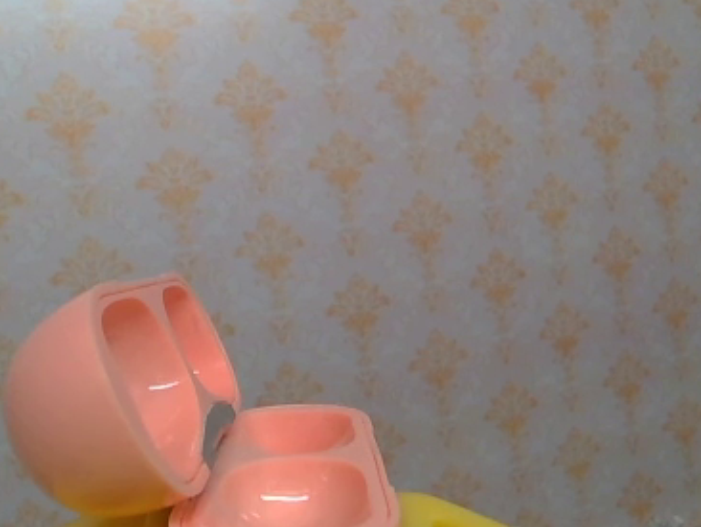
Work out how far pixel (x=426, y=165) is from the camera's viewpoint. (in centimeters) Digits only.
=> 67.0
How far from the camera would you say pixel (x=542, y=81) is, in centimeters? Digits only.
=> 72.0
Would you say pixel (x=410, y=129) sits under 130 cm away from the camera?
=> yes
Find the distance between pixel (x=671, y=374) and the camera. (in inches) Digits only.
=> 31.6
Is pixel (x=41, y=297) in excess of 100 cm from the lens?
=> no
